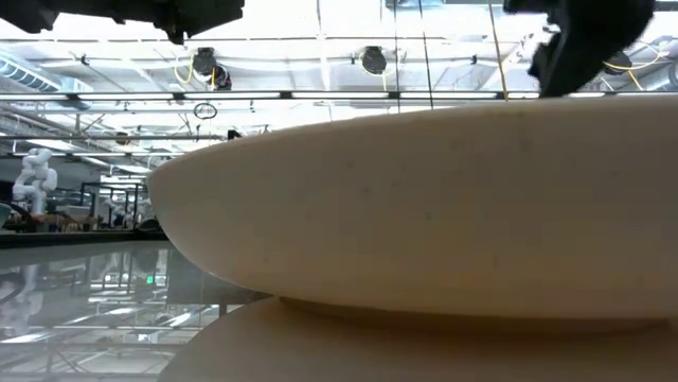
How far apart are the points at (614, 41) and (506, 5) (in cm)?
10.9
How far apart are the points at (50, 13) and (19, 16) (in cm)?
4.2
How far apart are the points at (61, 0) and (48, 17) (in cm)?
2.4
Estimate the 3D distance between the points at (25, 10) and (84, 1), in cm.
5.9
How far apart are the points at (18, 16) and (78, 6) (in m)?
0.074
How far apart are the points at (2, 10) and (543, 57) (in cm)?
55.3
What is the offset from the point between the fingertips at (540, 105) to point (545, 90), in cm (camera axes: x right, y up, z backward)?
-0.5, 0.8, 1.5
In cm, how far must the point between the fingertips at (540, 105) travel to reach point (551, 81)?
2.3
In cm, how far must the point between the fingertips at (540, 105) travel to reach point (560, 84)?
2.3
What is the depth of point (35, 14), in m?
0.351
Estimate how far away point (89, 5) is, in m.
0.372
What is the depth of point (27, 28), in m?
0.399
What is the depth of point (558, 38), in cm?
31.6
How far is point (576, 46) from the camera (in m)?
0.264
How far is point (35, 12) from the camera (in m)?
0.348
